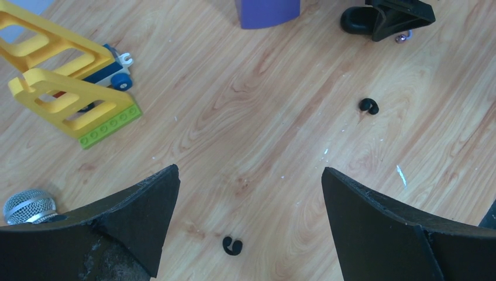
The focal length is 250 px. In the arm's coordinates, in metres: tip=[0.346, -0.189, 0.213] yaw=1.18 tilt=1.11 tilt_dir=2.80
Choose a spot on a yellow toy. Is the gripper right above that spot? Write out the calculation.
Yellow toy: at (65, 88)
Spot straight below the gripper: (262, 187)
Gap right in the image ≈ -0.207 m
Gap up in the image ≈ 0.096 m
Image right, in the arm's axes = (cos(yaw), sin(yaw)) = (cos(1.18), sin(1.18)) = (0.381, 0.925)
Image up, in the arm's axes = (-sin(yaw), cos(yaw)) = (-0.925, 0.381)
Move = gap right × image right + gap up × image up = -0.207 × (0.381, 0.925) + 0.096 × (-0.925, 0.381) = (-0.168, -0.155) m
New position = tip + move = (0.346, -0.189) + (-0.168, -0.155) = (0.178, -0.344) m
Distance to move = √((-0.168)² + (-0.155)²) = 0.229 m
Lined up (within 0.02 m)? 0.229 ≥ 0.02, so no
